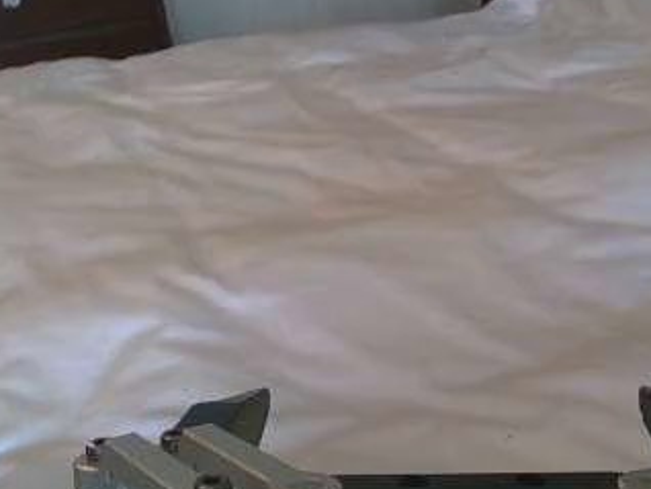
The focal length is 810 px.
The distance from the camera to the spot at pixel (449, 70) is 48 inches.
The distance from the camera to the spot at pixel (568, 281) is 24 inches.
The distance from the camera to the spot at pixel (7, 309) is 26 inches.
The distance from the camera to the spot at pixel (109, 33) is 115 inches.
